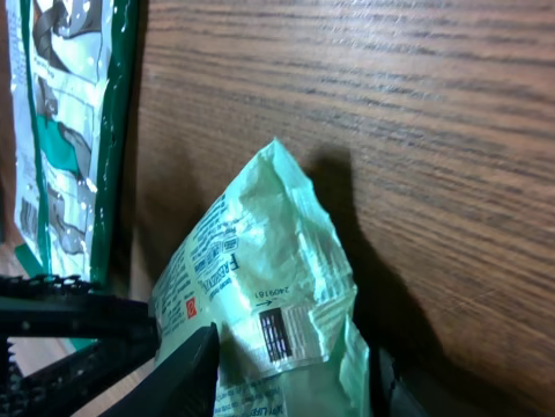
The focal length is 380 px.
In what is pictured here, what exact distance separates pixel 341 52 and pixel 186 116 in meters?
0.068

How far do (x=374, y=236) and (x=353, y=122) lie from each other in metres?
0.028

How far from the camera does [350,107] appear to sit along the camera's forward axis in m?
0.090

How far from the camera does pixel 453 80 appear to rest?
0.073 m

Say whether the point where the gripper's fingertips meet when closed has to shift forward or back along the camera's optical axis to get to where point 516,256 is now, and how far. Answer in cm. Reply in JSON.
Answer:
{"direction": "back", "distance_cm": 2.4}

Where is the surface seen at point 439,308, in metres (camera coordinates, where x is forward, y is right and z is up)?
(0.083, 0.037, -0.023)

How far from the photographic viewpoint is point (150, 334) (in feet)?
0.502

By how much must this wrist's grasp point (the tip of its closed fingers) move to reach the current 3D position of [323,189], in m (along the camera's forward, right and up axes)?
(0.005, 0.009, 0.040)

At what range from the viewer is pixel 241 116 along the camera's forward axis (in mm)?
117

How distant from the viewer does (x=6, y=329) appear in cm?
12.6

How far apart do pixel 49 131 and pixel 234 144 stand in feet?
0.364

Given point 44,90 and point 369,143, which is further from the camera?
point 44,90

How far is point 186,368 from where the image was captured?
2.81 inches

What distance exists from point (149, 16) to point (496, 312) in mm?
148

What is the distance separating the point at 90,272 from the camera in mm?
189

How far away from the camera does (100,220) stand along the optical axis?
178mm

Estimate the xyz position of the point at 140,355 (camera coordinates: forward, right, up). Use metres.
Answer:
(0.152, -0.055, -0.059)

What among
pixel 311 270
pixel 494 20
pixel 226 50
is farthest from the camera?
pixel 226 50

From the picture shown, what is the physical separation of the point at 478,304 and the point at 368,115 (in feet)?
0.157

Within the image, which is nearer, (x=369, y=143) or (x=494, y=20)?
(x=494, y=20)

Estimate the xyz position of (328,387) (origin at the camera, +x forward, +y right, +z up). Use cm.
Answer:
(8.4, 1.2, -4.0)

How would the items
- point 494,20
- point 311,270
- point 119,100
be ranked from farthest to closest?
1. point 119,100
2. point 311,270
3. point 494,20

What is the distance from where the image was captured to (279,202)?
0.302 feet

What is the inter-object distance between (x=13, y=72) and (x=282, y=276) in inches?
9.34

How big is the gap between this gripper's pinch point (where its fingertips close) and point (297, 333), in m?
0.011

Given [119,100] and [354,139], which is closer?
[354,139]

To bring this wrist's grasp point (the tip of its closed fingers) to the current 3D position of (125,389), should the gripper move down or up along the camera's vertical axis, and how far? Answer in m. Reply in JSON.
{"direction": "down", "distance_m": 0.076}
